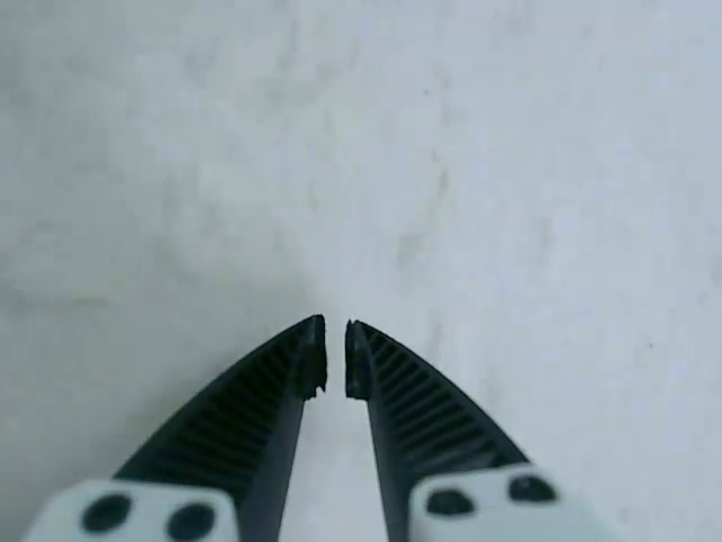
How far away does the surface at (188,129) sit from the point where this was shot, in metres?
about 0.154 m

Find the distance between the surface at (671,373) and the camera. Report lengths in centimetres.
about 16.6 cm

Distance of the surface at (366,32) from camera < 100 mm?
no

